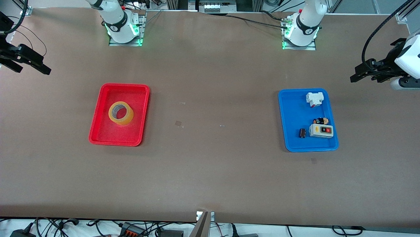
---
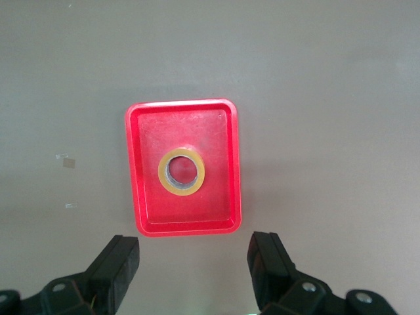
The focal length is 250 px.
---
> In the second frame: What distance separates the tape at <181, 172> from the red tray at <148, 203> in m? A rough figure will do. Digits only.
0.12
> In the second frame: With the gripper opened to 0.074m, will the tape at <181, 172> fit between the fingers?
No
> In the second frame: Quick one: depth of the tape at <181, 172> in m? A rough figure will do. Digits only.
0.64
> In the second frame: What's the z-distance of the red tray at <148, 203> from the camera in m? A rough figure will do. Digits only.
0.66
